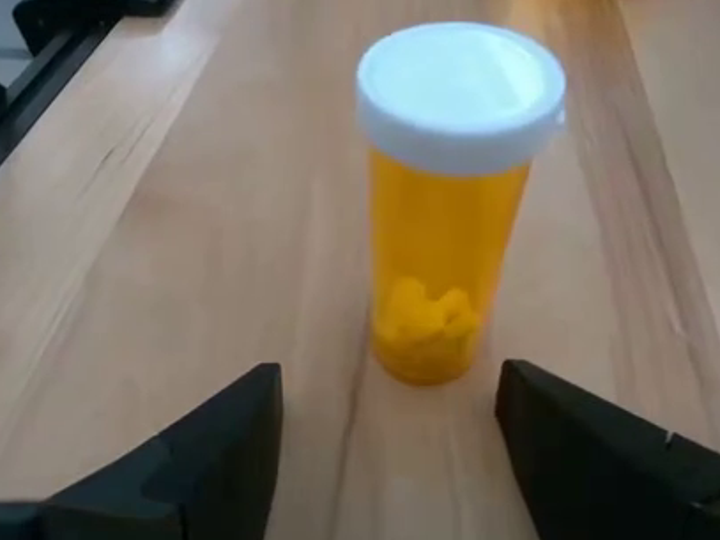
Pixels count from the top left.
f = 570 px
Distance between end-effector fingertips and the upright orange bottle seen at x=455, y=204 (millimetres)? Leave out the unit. 49
